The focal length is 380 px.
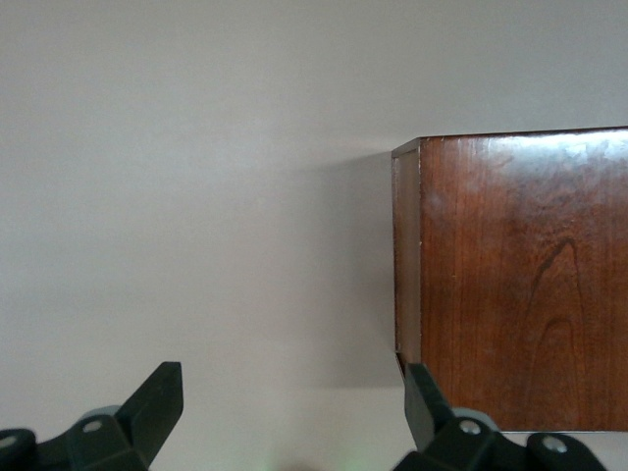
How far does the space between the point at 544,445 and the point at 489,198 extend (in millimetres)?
345

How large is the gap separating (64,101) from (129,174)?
0.16 meters

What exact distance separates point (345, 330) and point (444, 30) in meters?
0.50

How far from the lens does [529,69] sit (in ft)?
1.89

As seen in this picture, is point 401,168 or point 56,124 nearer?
point 401,168

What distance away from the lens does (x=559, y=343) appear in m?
0.42

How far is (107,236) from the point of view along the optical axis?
2.156 ft

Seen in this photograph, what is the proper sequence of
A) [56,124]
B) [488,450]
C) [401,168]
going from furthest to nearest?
[56,124] → [401,168] → [488,450]

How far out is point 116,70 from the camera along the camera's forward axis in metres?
0.61

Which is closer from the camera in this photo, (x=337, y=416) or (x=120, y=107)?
(x=120, y=107)

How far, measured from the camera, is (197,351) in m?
0.68

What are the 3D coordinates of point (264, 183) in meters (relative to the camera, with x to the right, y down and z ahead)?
(-0.087, -0.093, 0.627)

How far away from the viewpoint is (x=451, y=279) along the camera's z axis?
41.9 cm

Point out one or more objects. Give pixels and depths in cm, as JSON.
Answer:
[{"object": "box", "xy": [520, 276], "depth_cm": 41.4}]

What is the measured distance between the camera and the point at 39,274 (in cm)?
67.5

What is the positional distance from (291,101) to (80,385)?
64.3cm

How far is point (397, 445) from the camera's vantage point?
686 mm

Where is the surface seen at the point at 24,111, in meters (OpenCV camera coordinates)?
(-0.491, -0.215, 0.631)
